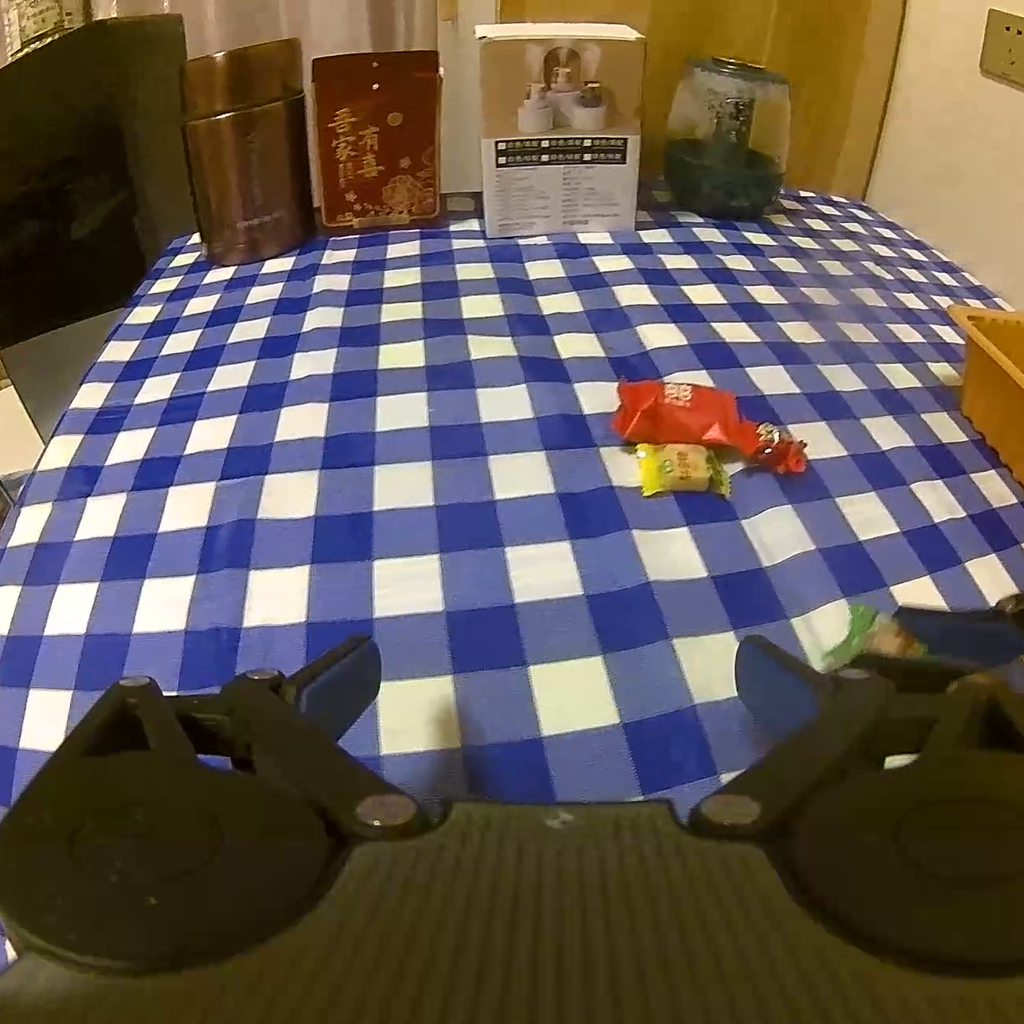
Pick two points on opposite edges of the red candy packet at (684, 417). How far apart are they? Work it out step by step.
Physical size ≈ 9.0 cm
Edges: (620, 404), (797, 440)
Size in the image = √((797 - 620)² + (440 - 404)²) = 181 px
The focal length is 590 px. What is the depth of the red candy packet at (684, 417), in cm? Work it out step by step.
Depth = focal length × physical size / size in the image = 590 × 9.0 / 181 = 29.3 cm
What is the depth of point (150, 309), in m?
0.379
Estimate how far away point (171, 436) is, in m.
0.278
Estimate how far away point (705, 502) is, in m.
0.271
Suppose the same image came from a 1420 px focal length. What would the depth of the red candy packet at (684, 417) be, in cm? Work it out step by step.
Depth = focal length × physical size / size in the image = 1420 × 9.0 / 181 = 70.6 cm
